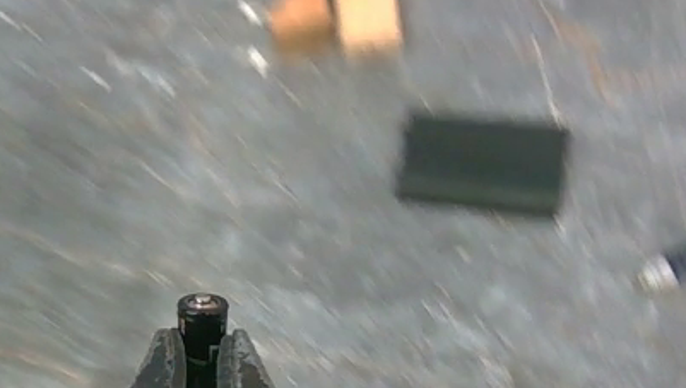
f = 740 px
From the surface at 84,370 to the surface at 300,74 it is 0.157 meters.
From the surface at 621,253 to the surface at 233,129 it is 0.162 meters.
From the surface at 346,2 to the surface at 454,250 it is 0.113 meters.
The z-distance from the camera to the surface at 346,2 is 0.323 meters.
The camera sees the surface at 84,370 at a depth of 0.286 meters.
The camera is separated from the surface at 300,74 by 0.330 meters.
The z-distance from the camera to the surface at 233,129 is 0.322 meters.
